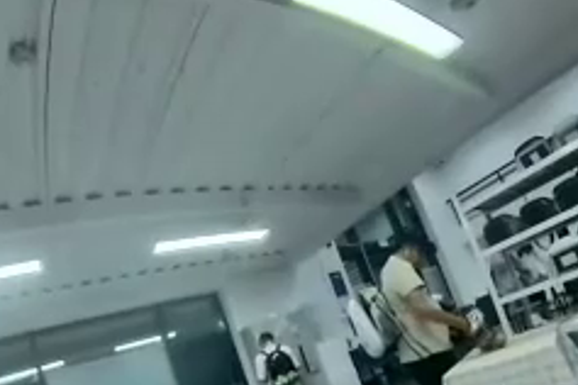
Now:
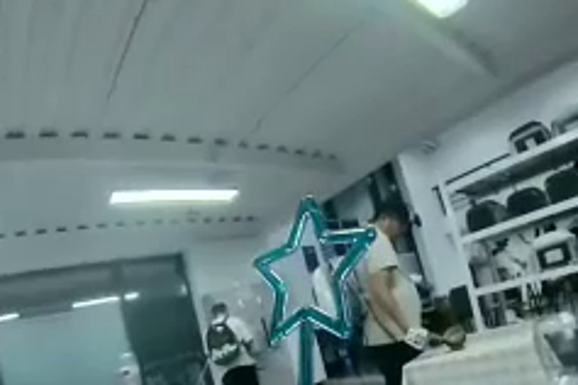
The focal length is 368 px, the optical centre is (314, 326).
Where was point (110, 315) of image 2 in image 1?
[156, 355]
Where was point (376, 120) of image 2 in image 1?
[388, 150]
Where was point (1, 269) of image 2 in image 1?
[49, 320]
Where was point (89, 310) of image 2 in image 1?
[133, 352]
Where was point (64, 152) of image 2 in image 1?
[109, 210]
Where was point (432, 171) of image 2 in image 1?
[444, 186]
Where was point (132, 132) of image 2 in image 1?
[170, 187]
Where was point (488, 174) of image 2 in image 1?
[500, 190]
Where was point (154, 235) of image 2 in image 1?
[191, 276]
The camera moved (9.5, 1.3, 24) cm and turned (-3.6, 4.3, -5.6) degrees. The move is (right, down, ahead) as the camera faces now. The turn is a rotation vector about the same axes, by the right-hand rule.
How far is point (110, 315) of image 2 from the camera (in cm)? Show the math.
Match in image 1: (156, 355)
Lens distortion: too large to triangulate
Depth by eye ≈ 431.6 cm
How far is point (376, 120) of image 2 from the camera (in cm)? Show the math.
Match in image 1: (388, 150)
Lens distortion: too large to triangulate
Depth by eye ≈ 329.7 cm
